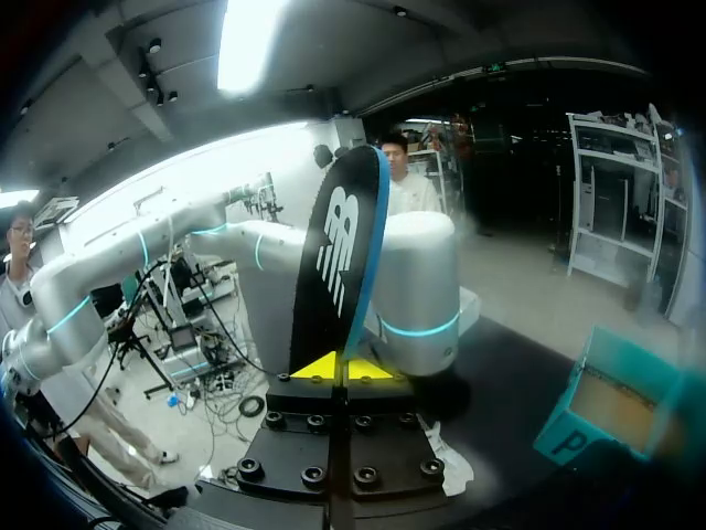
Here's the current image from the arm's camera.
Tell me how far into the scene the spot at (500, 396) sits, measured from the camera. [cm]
About 40.6 cm
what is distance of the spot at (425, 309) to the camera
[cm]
About 22.5 cm
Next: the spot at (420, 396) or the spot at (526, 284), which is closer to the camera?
The spot at (420, 396)
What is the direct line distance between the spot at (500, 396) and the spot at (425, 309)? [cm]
About 43.6 cm
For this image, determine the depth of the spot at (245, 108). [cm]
About 354.0 cm
